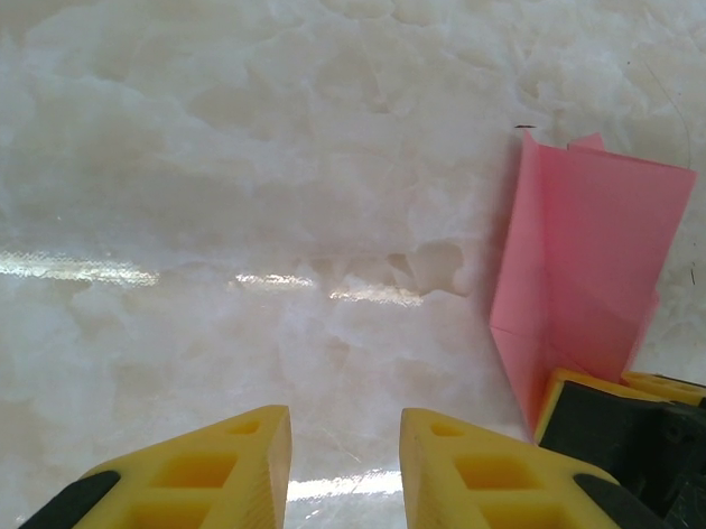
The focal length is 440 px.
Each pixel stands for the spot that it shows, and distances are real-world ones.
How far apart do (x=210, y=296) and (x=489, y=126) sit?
155mm

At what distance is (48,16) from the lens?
0.15 metres

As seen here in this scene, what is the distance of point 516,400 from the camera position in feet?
0.75

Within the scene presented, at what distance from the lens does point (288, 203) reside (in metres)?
0.19

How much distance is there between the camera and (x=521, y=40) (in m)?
0.23

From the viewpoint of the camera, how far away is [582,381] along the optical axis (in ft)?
0.59

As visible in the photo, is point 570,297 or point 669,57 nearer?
point 570,297

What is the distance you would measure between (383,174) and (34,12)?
0.14 m

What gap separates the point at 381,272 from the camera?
20.1 centimetres

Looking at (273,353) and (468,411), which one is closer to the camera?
(273,353)

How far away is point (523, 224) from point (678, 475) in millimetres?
122

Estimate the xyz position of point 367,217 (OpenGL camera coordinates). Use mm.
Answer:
(6, 21, -198)

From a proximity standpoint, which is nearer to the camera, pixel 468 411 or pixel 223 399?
pixel 223 399

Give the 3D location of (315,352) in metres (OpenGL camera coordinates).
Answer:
(-0.016, -0.038, -0.192)

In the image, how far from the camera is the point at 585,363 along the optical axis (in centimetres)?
20.4

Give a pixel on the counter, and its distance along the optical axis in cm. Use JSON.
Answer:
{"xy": [216, 163], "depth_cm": 17.6}

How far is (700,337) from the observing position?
27.5cm

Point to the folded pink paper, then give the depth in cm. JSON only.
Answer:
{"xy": [586, 252], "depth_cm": 20.8}

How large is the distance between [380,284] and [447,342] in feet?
0.15
